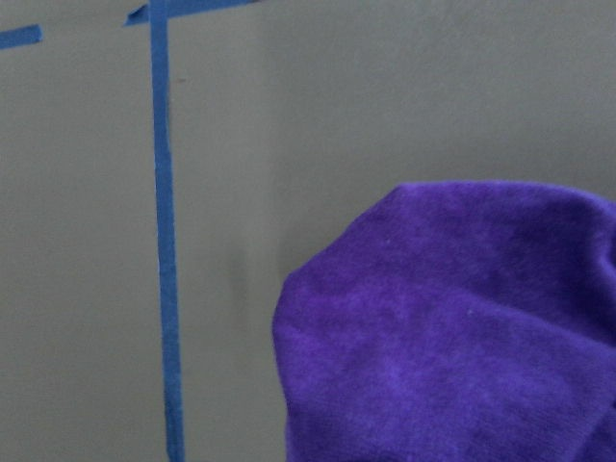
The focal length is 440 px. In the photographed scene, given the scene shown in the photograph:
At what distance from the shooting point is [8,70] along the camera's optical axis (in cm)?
24.7

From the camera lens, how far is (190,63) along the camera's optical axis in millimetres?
221

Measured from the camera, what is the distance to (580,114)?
182 mm

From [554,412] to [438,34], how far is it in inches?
6.11

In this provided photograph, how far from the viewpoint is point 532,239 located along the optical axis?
0.557ft

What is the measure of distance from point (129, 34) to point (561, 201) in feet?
0.713

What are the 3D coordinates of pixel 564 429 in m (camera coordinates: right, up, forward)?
(0.081, -0.063, 0.140)

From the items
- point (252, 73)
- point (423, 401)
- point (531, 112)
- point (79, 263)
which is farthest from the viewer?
point (79, 263)

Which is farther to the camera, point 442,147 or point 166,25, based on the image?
point 166,25

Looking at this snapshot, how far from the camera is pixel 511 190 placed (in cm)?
17.3

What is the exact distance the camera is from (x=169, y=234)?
22.3 centimetres

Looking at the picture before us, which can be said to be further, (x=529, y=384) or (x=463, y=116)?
(x=463, y=116)

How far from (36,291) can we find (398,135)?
20.8 centimetres

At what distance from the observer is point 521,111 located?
18.7 cm

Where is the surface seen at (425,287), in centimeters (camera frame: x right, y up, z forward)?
(4.5, -2.2, 17.3)

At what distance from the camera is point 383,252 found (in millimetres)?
177

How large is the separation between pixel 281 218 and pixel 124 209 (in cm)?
8.4

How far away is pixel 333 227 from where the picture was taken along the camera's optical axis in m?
0.205

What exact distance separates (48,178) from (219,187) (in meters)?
0.100

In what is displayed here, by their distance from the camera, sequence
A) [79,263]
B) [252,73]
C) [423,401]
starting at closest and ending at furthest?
1. [423,401]
2. [252,73]
3. [79,263]

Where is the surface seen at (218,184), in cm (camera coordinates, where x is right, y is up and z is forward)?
(-4.5, 2.2, 21.7)

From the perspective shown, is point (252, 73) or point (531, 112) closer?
point (531, 112)

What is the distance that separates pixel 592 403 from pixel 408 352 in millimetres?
59
